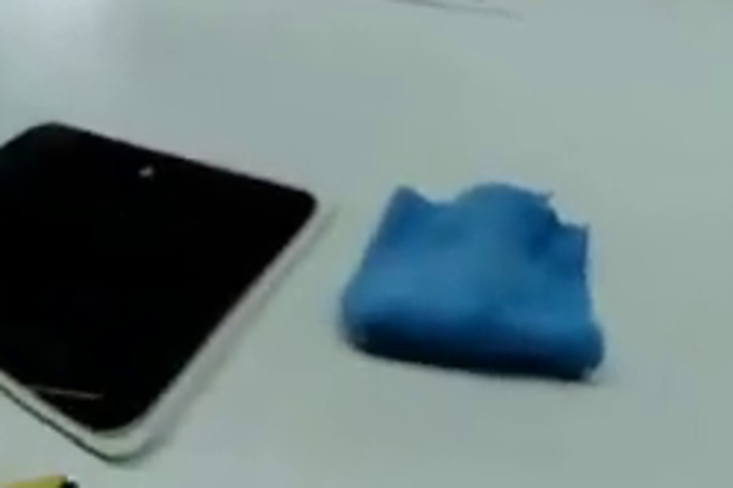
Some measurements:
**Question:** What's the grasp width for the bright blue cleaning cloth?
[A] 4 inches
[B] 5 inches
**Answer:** A

